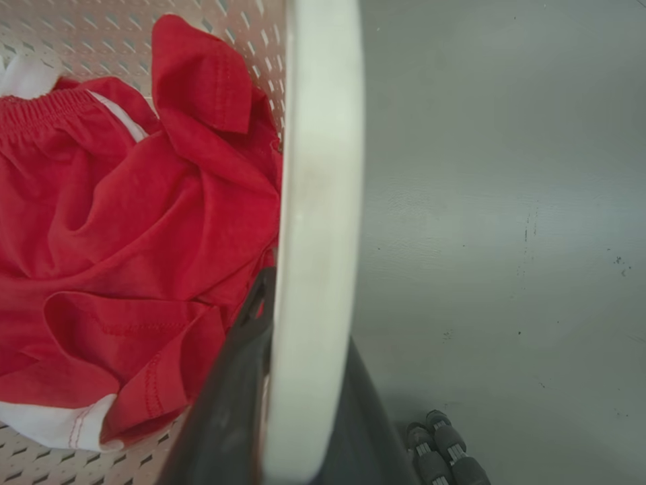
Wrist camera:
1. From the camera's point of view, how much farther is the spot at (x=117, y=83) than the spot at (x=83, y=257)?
4.1 centimetres.
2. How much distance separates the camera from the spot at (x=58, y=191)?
15.0 centimetres.
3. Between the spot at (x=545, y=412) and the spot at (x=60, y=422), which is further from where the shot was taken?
The spot at (x=545, y=412).
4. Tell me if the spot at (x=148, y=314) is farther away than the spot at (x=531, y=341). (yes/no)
No.
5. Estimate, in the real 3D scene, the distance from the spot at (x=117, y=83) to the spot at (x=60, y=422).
17.1 centimetres.
